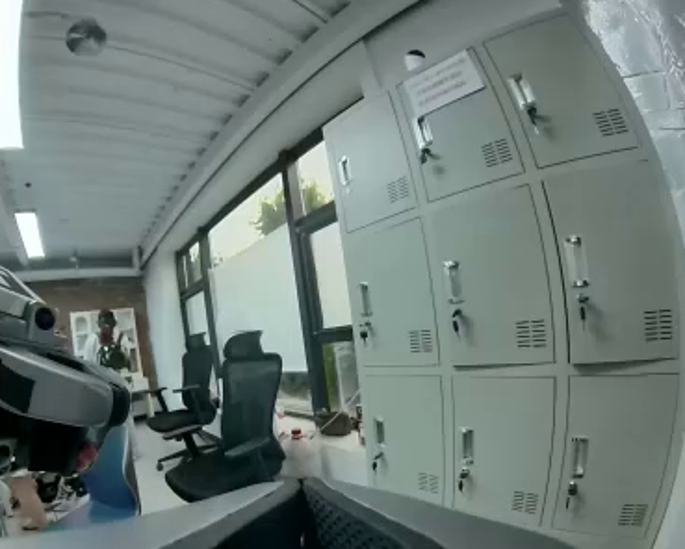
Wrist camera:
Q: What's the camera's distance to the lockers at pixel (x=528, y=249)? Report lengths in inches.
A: It's roughly 24.9 inches from the lens.
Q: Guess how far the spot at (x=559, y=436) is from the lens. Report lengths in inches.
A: The camera is 20.5 inches from the spot at (x=559, y=436).
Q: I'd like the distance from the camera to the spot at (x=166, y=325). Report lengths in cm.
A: I'd estimate 361.0 centimeters.
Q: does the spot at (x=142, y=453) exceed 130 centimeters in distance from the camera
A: yes
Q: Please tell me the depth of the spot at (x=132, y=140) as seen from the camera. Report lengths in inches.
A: The camera is 78.3 inches from the spot at (x=132, y=140).
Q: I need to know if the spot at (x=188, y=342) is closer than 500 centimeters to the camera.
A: yes
